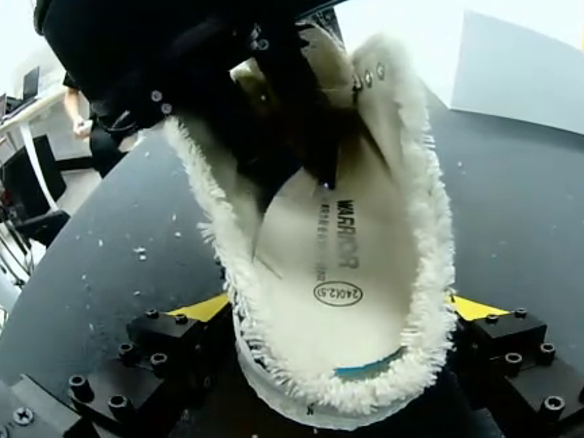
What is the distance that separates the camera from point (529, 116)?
0.290 meters

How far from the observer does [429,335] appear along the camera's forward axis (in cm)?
6.6

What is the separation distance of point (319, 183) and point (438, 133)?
0.197 m

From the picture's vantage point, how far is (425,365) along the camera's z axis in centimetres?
6.4

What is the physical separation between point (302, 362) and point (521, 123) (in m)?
0.415

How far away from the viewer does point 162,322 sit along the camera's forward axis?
8.0cm

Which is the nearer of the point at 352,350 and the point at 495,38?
the point at 352,350

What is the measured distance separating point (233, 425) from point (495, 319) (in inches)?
3.83

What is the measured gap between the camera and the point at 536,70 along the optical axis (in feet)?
0.801

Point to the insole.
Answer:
(326, 257)

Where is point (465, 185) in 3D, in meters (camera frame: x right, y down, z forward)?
(0.128, -0.024, 0.184)

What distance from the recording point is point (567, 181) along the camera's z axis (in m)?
0.178

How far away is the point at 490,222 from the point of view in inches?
5.97

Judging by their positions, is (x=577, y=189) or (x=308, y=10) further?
(x=577, y=189)

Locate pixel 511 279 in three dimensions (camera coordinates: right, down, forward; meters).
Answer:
(0.115, 0.035, 0.117)

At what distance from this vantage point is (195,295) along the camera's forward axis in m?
0.131

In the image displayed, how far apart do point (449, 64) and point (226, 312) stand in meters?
0.394
